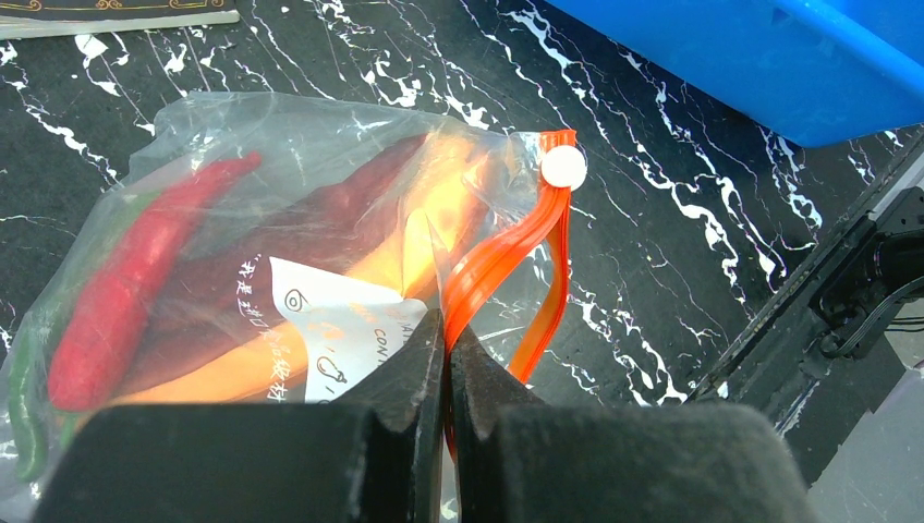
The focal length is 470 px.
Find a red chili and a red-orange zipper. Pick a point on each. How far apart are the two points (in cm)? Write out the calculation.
Red chili: at (120, 283), depth ≈ 27.3 cm
Red-orange zipper: at (496, 262), depth ≈ 13.9 cm
Gap across the image ≈ 20.8 cm
Depth gap = 27.3 − 13.9 = 13.4 cm
Total distance = √(gap across the image² + depth gap²) = √(20.8² + 13.4²) = 24.7 cm
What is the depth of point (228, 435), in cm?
3.4
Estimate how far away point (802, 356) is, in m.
0.41
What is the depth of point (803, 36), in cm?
31.0
